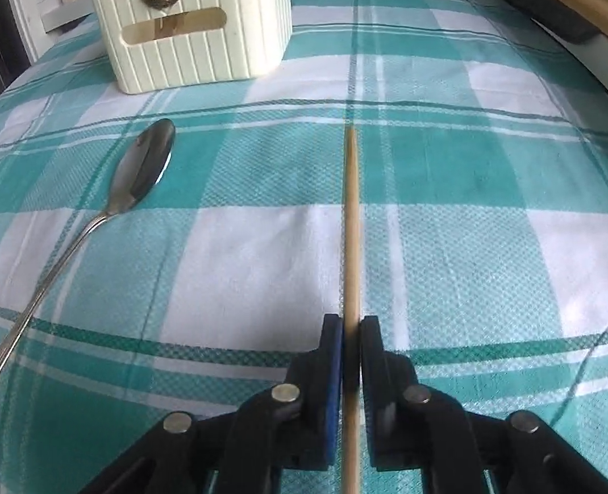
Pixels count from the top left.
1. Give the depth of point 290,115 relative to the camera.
roughly 22.4 cm
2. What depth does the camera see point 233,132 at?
roughly 21.9 cm
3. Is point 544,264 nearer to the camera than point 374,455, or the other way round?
point 374,455
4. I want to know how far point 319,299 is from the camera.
roughly 14.7 cm
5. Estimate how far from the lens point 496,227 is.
roughly 15.8 cm
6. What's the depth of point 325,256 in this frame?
roughly 15.8 cm
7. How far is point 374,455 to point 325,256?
roughly 9.9 cm
